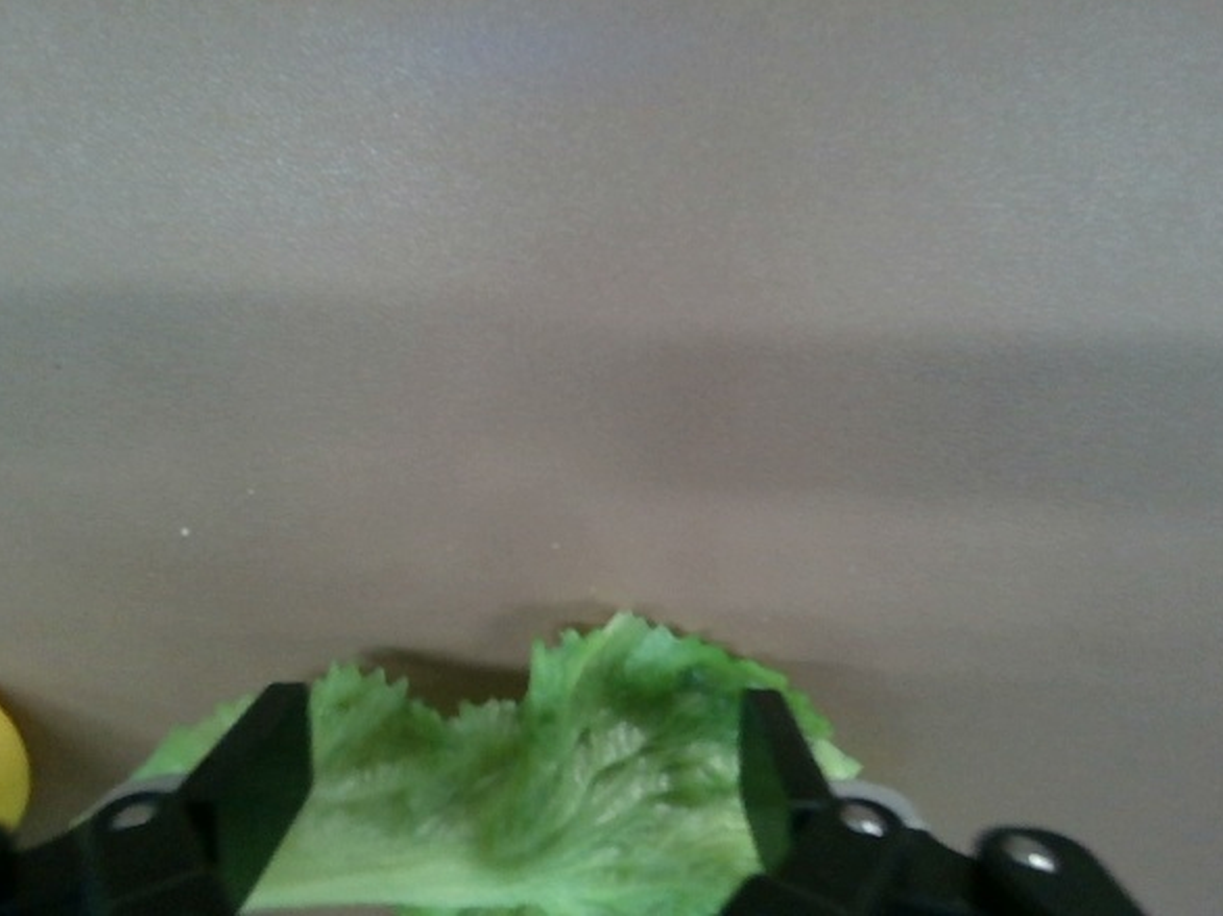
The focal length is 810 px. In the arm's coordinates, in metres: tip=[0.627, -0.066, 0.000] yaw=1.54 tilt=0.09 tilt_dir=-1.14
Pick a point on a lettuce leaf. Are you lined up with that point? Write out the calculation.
Lettuce leaf: at (539, 800)
Going straight down, the gripper lands at: (532, 712)
Gap right in the image ≈ 0.003 m
Gap up in the image ≈ -0.010 m
Image right, in the arm's axes = (cos(yaw), sin(yaw)) = (cos(1.54), sin(1.54)) = (0.031, 1.000)
Image up, in the arm's axes = (-sin(yaw), cos(yaw)) = (-1.000, 0.031)
Move = gap right × image right + gap up × image up = 0.003 × (0.031, 1.000) + (-0.010) × (-1.000, 0.031) = (0.010, 0.003) m
Goal = tip + move = (0.627, -0.066) + (0.010, 0.003) = (0.637, -0.063) m
Distance to move = √(0.010² + 0.003²) = 0.010 m
Lined up (within 0.02 m)? 0.010 < 0.02, so yes
